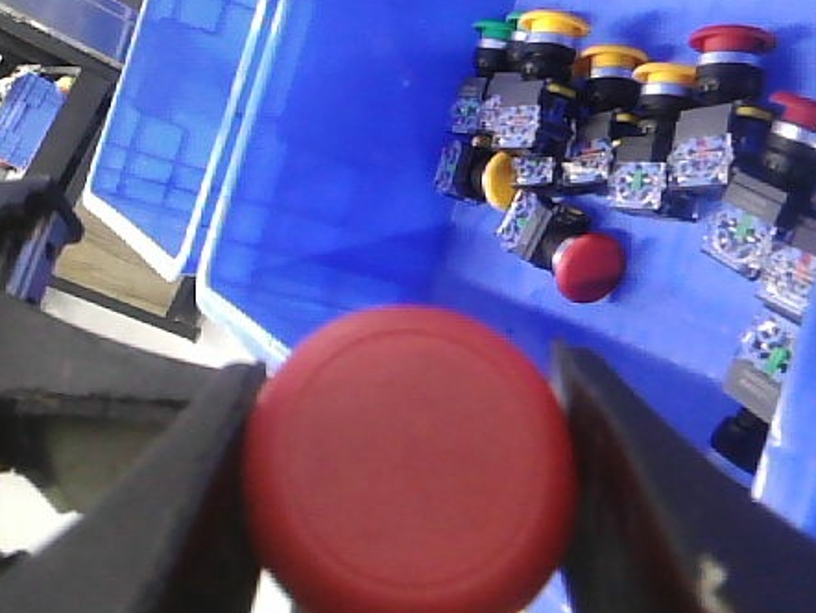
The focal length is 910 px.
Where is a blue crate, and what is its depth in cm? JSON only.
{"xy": [161, 159], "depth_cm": 97.5}
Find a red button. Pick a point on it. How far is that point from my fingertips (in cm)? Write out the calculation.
Where the fingertips would meet: pixel (414, 424), depth ≈ 11.7 cm
Red button: pixel (410, 486), depth ≈ 9.4 cm
Ahead = object depth − fingertip depth = 9.4 − 11.7 = -2.3 cm
Right of the fingertips ≈ -0.1 cm
Down from the fingertips ≈ 0.0 cm
Distance = √(ahead² + right² + down²) = √((-2.3)² + (-0.1)² + 0.0²) = 2.3 cm
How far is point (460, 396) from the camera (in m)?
0.100
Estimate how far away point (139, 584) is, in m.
0.069
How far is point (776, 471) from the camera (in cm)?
19.4
